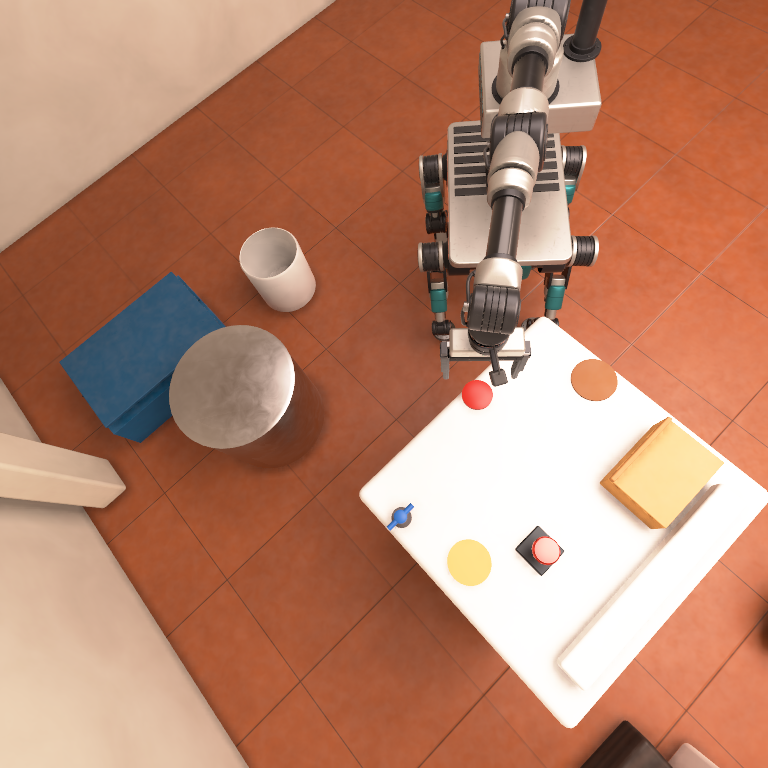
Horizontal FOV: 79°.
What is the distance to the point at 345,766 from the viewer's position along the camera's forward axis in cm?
158.8

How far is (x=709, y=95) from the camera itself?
7.583 feet

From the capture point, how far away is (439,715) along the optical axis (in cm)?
160.4

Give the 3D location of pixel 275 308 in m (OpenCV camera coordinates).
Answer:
(-0.504, -0.351, 2.174)

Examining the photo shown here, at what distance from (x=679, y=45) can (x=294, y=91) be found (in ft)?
6.760

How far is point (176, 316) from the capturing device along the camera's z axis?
6.481 feet

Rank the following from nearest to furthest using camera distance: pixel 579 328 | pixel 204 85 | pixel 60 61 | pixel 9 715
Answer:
pixel 9 715, pixel 579 328, pixel 60 61, pixel 204 85

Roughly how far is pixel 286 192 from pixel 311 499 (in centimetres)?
156.7

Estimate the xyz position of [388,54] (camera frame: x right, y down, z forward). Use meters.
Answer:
(0.026, -1.875, 2.662)

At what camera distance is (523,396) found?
1065mm

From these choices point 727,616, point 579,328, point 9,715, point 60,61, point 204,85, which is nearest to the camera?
point 9,715

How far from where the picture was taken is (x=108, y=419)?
1855 mm

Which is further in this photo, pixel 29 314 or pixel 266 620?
pixel 29 314

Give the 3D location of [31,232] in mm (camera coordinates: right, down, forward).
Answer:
(-1913, -822, 2539)

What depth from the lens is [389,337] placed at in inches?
82.19

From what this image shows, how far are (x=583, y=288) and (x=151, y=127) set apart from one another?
8.103 feet

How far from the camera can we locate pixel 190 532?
1908mm

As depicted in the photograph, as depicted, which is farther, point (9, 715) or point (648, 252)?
point (648, 252)

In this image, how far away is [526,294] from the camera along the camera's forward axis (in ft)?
6.817

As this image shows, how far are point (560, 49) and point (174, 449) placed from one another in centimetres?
193.2

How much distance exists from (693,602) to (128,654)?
193.2cm

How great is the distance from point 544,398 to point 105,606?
1644 millimetres
